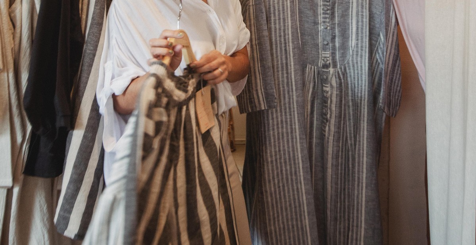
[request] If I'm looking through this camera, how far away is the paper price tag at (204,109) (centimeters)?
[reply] 114.1 cm
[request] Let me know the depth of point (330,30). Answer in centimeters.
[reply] 150.9 cm
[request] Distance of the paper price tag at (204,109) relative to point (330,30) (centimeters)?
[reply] 62.5 cm
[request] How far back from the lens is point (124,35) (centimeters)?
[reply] 118.7 cm
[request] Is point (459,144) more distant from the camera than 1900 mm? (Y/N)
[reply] N
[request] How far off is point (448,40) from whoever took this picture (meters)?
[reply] 1.130 m
